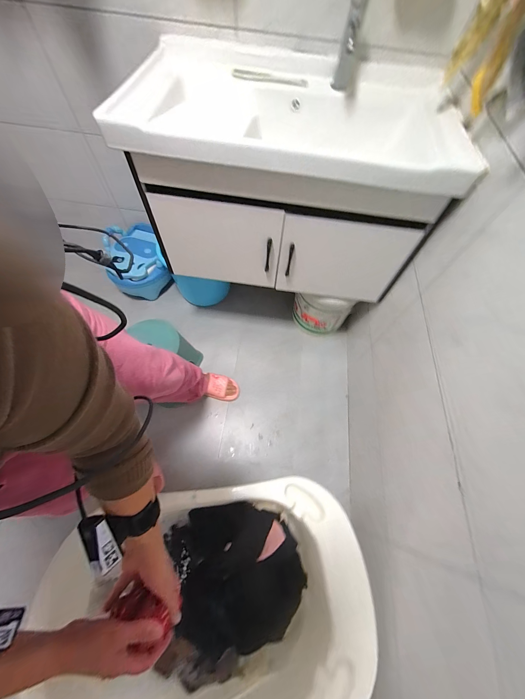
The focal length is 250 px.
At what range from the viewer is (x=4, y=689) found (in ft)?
0.94

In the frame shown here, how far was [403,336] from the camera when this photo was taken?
76.6 cm

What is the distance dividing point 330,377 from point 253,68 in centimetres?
103.6

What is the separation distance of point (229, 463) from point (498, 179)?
111.0cm

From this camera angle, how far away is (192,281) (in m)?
1.32

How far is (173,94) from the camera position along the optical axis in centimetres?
71.1

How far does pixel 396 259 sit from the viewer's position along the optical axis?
2.411 ft

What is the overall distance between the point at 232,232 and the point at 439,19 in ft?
2.40

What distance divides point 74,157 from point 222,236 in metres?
0.96

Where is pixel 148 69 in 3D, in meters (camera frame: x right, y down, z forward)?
(-0.294, -0.725, 0.654)

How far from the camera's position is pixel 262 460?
102.2 centimetres

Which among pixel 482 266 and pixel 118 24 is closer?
pixel 482 266

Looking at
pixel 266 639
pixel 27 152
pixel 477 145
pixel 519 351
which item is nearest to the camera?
pixel 519 351

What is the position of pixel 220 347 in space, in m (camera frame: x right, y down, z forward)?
(-0.202, -0.012, 1.208)

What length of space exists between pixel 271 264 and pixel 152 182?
0.38 meters

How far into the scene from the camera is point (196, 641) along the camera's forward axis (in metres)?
0.67

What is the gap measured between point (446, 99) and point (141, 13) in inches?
34.63

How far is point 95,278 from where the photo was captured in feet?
3.98

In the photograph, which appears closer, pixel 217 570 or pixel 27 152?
pixel 217 570

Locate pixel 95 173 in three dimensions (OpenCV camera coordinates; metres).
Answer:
(-0.779, -0.821, 1.182)

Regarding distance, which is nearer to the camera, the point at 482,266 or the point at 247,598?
the point at 482,266

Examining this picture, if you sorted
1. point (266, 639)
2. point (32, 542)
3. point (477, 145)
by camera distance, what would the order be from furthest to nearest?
point (32, 542), point (266, 639), point (477, 145)

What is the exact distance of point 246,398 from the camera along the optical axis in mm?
1114
